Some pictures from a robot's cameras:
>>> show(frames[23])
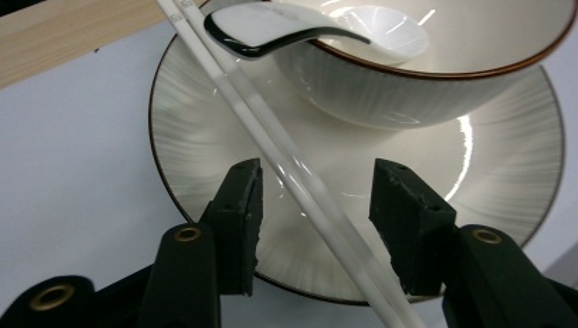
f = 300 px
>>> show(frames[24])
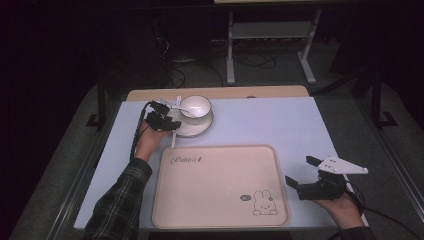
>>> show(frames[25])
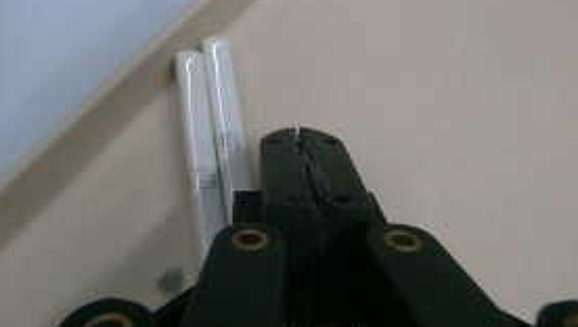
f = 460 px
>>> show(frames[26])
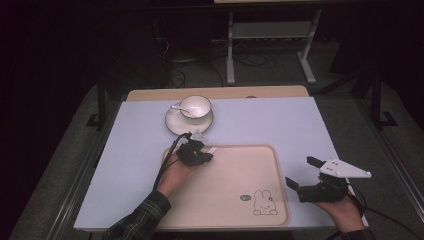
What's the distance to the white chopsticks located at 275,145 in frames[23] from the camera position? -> Approx. 10.5 centimeters
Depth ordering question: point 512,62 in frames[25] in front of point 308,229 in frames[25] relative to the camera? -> No
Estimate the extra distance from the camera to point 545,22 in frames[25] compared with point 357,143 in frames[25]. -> Approx. 2.6 centimeters
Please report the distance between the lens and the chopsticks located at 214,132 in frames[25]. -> Approx. 12.0 centimeters
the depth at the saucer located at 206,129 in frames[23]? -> Approx. 15.1 centimeters
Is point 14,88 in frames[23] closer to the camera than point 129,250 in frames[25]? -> No
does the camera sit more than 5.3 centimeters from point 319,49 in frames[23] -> Yes
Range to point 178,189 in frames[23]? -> Approx. 12.0 centimeters
